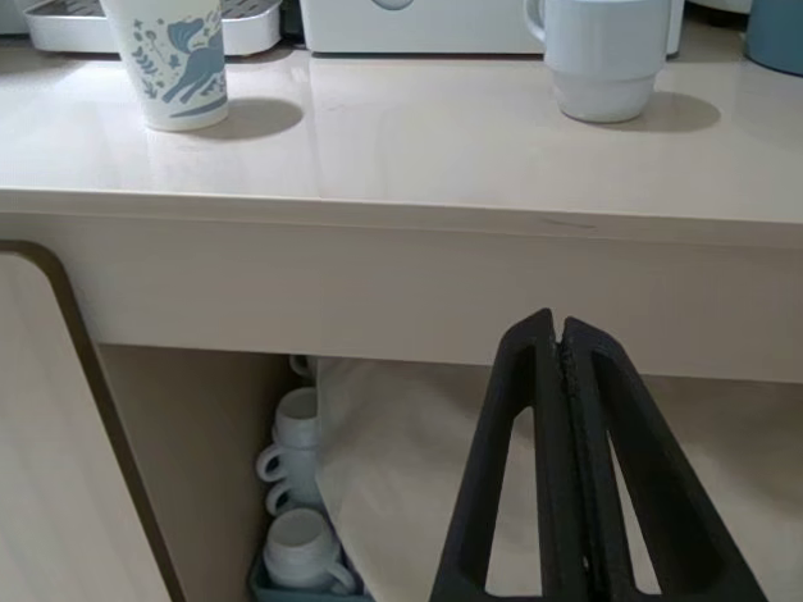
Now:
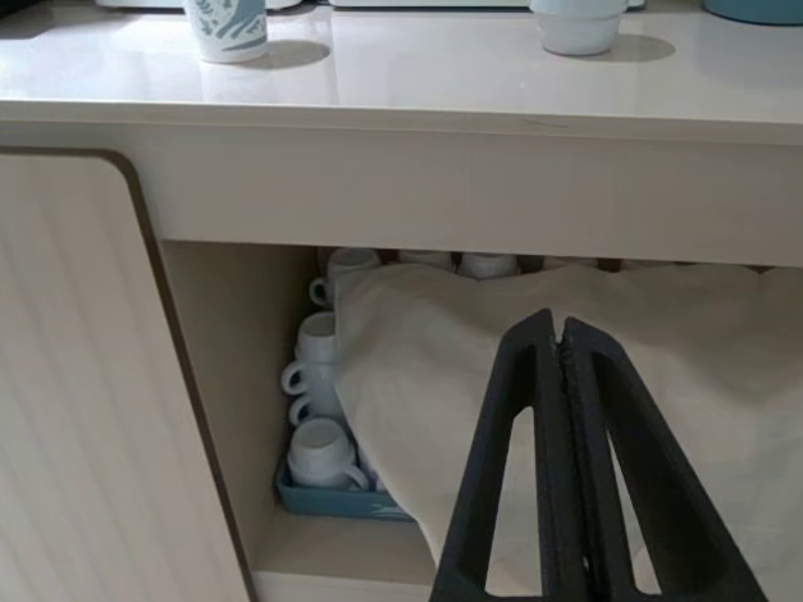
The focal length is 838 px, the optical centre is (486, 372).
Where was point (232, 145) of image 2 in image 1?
[178, 239]
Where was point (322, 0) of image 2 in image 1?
[299, 44]
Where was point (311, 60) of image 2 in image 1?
[282, 127]
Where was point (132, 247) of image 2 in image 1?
[61, 352]
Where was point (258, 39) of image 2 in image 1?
[215, 101]
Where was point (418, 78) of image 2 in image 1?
[408, 155]
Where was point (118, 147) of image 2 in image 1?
[41, 239]
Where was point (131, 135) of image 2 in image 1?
[56, 225]
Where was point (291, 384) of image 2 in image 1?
[268, 471]
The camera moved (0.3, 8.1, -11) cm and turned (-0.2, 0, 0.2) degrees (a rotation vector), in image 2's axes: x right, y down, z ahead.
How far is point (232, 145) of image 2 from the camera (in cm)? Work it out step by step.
Same point in image 1: (178, 239)
Lens distortion: small
Without the rotation = (178, 239) rotated by (0.2, 0, -0.2) degrees = (177, 237)
Disparity in y = 237 - 145 = 92 px
Pixels from centre = 237 - 372 = -135 px
Depth = (focal length · move down - pixels from centre · move ahead) / disparity = (838 · 8.1 - (-135) · (-11)) / 92 = (6787.8 - 1485) / 92 = 5302.8 / 92 = 57.6 cm
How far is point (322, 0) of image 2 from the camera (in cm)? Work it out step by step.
Same point in image 1: (299, 44)
Lens distortion: small
Without the rotation = (299, 44) rotated by (0.2, 0, -0.2) degrees = (298, 41)
Disparity in y = 41 - 0 = 41 px
Pixels from centre = 41 - 372 = -331 px
Depth = (focal length · move down - pixels from centre · move ahead) / disparity = (838 · 8.1 - (-331) · (-11)) / 41 = (6787.8 - 3641) / 41 = 3146.8 / 41 = 76.8 cm
